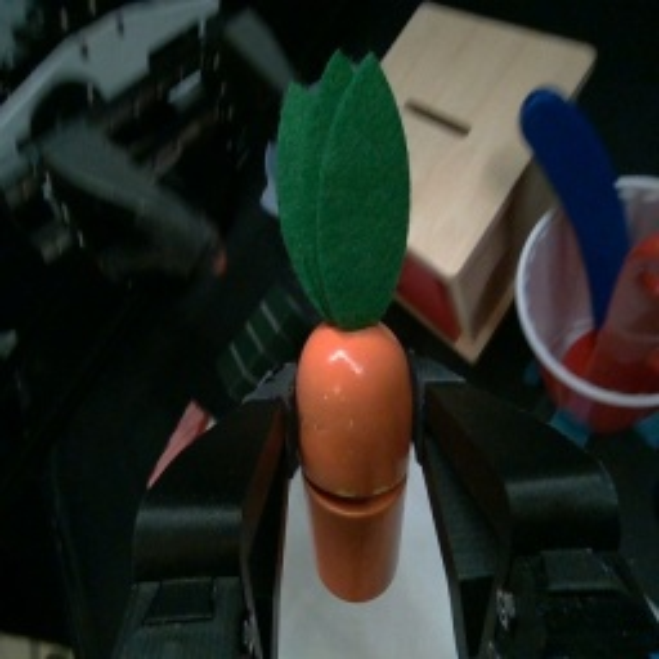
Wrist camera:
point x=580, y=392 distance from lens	8 inches
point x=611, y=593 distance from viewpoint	3 inches
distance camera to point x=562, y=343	12 inches
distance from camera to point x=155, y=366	20 inches
